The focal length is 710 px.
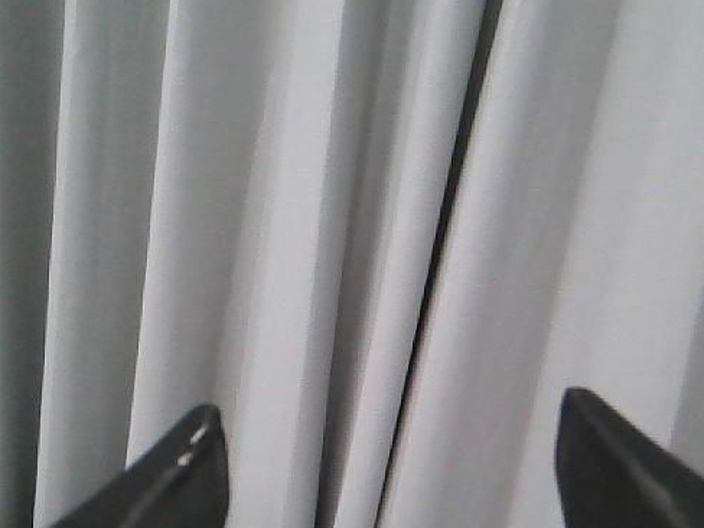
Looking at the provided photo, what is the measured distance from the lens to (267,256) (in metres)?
0.638

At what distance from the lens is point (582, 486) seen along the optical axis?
0.100 metres

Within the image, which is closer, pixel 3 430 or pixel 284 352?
pixel 284 352

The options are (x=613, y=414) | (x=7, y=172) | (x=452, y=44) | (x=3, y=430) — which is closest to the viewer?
(x=613, y=414)

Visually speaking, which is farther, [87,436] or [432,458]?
[87,436]

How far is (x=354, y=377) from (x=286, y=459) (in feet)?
0.311

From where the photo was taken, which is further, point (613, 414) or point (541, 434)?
point (541, 434)

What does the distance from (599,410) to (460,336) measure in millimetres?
514

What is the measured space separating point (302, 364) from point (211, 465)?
530 millimetres

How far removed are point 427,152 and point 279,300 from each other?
18.5 centimetres

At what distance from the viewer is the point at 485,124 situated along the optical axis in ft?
1.920

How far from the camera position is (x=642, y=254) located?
603mm

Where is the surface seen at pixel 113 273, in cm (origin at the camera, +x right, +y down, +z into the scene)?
(-22.5, 0.9, 68.5)

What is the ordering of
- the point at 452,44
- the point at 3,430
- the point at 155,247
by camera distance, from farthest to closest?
the point at 3,430, the point at 155,247, the point at 452,44

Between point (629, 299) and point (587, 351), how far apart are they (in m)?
0.061

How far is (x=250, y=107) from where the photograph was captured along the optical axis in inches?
25.61

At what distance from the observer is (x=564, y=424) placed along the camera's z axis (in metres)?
0.106

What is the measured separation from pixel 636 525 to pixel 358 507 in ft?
1.972

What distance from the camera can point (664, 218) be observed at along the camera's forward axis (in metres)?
0.591

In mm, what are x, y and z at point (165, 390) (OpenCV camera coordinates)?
(-172, 116, 668)

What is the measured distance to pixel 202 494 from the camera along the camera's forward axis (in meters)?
0.098

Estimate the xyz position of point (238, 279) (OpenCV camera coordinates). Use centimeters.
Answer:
(-10.7, 1.4, 67.7)

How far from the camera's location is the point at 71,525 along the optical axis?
0.080 meters
